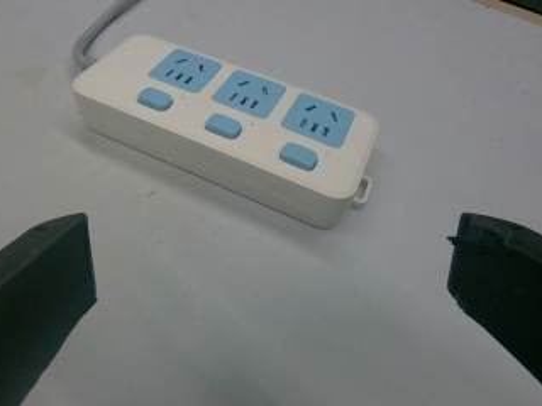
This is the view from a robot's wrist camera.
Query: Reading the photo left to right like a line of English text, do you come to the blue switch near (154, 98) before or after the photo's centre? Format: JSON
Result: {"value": "before"}
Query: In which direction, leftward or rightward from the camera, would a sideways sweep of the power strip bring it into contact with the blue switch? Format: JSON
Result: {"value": "leftward"}
